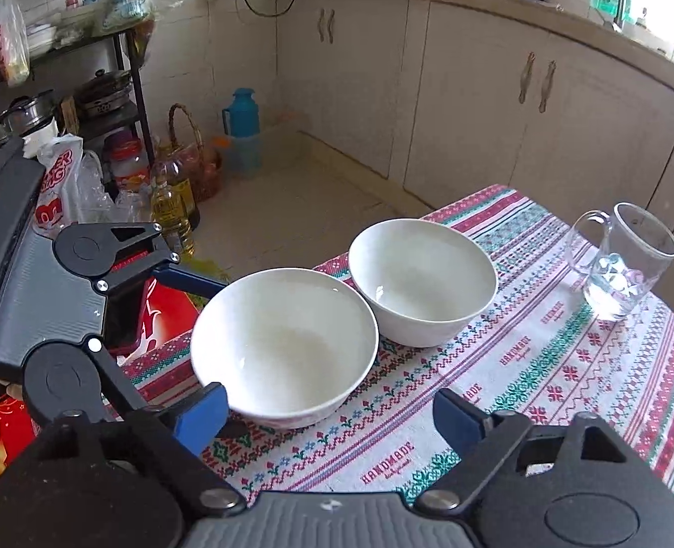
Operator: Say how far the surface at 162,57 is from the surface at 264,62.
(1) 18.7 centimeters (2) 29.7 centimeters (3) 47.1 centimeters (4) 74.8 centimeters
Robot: 3
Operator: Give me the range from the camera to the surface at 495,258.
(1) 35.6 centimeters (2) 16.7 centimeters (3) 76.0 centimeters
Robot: 1
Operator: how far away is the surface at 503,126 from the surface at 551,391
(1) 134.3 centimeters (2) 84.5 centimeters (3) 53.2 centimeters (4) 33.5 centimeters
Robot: 2
